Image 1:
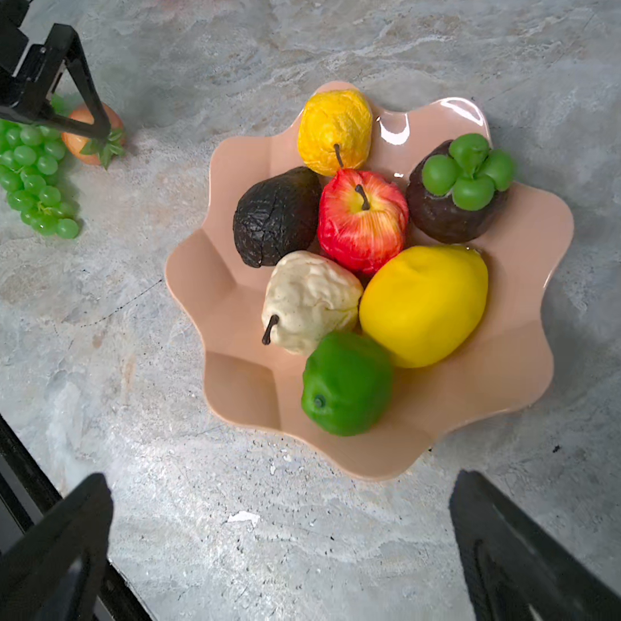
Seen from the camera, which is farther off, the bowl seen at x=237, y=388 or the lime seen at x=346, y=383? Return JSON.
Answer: {"estimate": "bowl"}
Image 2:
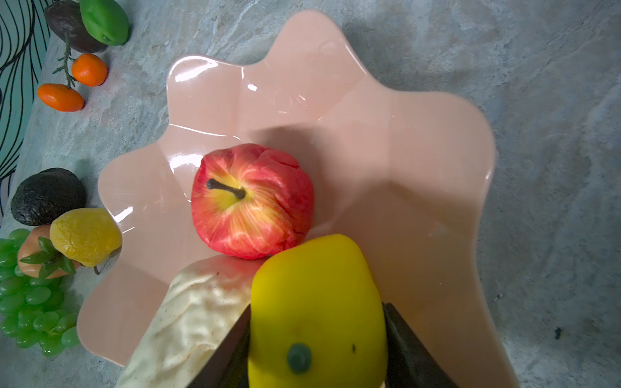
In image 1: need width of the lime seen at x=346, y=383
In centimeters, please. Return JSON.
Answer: {"estimate_cm": 5.0}
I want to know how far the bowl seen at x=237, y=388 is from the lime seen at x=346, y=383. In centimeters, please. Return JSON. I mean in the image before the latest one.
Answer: {"estimate_cm": 7.9}
